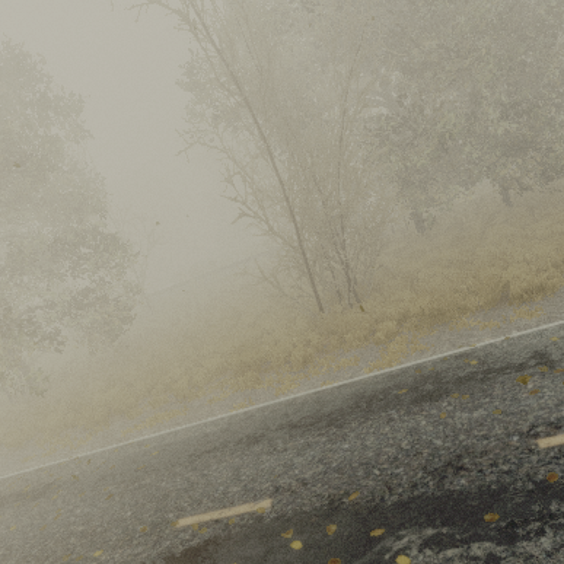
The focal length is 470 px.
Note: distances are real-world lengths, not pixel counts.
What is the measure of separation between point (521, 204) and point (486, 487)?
18.9 metres

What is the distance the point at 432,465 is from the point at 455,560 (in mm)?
1497

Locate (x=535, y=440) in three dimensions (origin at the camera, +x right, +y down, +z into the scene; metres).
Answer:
(3.06, 1.94, 5.51)

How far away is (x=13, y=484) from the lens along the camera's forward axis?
10.6 metres

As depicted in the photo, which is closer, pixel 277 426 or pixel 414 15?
pixel 277 426

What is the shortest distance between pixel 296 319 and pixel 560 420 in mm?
10780

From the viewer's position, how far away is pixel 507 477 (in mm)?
5099

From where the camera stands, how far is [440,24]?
15735 mm

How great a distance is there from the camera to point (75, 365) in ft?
75.4

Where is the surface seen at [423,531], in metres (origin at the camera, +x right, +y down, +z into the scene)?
(1.51, 2.67, 4.80)

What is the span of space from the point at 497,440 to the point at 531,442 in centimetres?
39

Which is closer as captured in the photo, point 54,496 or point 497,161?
point 54,496

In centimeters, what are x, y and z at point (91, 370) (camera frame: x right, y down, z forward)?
(-806, 383, 1948)

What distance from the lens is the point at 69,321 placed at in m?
18.6

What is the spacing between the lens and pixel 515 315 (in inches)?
394

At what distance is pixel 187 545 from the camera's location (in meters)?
5.99

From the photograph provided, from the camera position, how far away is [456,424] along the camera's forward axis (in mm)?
6431

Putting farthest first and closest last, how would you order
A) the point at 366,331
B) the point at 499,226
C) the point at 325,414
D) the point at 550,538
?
the point at 499,226 → the point at 366,331 → the point at 325,414 → the point at 550,538

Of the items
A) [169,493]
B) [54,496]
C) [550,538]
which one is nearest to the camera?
[550,538]

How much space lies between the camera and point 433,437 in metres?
6.33

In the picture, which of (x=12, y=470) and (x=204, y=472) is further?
(x=12, y=470)

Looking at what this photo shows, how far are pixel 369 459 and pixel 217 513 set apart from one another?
2284mm
